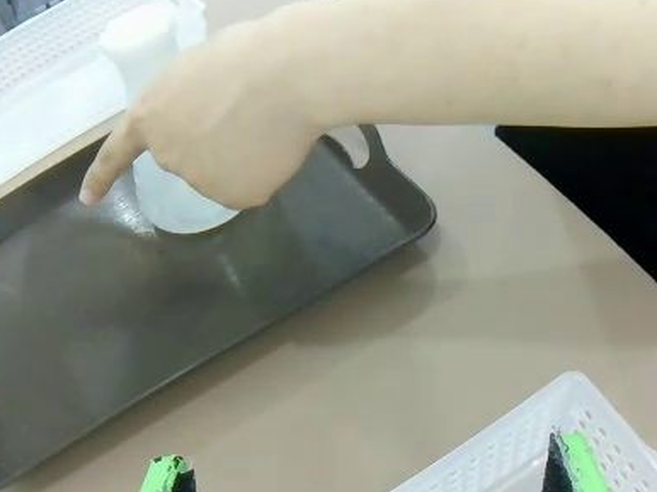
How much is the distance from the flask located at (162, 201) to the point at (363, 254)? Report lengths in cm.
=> approx 16 cm
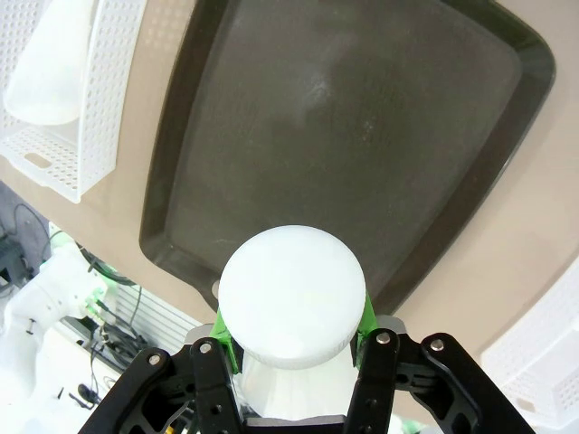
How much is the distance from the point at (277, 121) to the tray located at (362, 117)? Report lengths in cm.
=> approx 7 cm
